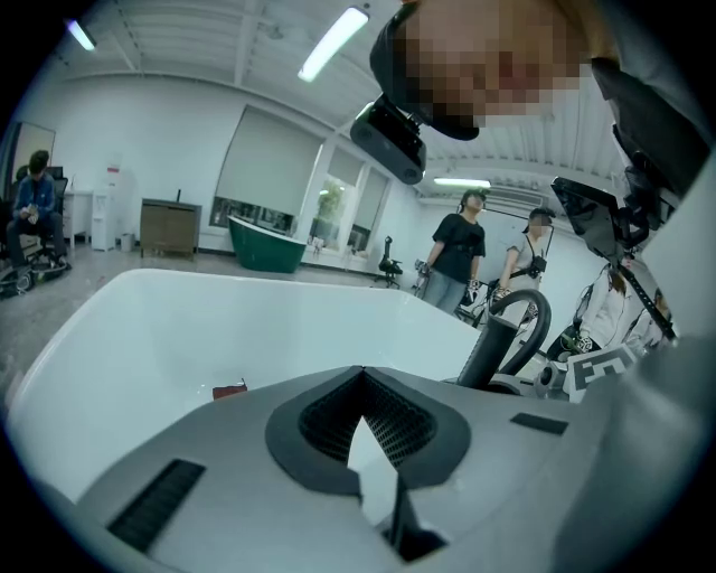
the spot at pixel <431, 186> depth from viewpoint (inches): 153.7
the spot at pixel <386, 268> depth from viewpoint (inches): 152.4
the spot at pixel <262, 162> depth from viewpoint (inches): 86.7
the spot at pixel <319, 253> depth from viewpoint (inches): 133.0
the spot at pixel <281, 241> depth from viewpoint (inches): 84.8
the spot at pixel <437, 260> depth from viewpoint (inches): 53.7
